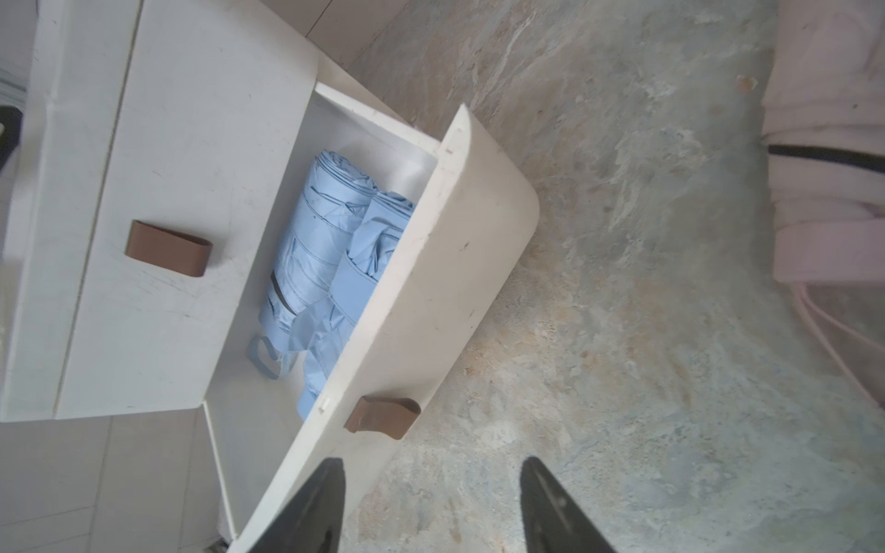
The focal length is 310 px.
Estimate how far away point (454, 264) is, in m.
0.141
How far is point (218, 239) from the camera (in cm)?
18.9
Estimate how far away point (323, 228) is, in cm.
22.0
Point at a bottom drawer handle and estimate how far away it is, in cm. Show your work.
Position in the image: (385, 415)
Edges: (380, 432), (385, 398)
Span in the image = sqrt((385 - 380)^2 + (432 - 398)^2) = 34 px
Actual span: about 1.9 cm
Depth = focal length * actual span / span in the image = 310 * 1.9 / 34 = 17.3 cm
